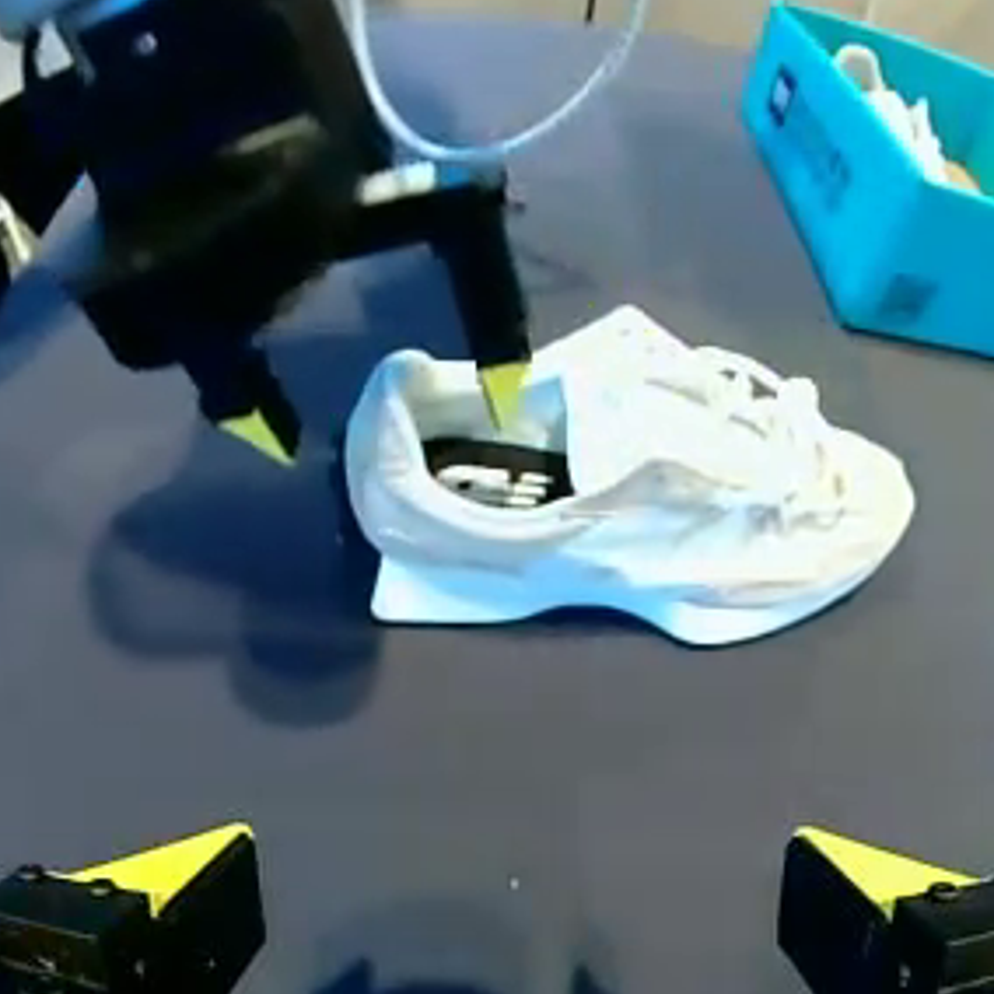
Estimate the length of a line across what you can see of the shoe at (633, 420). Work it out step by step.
Physical size ≈ 13.2 cm
Endpoints: (619, 611), (642, 314)
Apparent size = sqrt((642 - 619)^2 + (611 - 314)^2) = 298 px
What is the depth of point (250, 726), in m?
0.317
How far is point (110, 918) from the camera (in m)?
0.070
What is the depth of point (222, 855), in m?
0.104
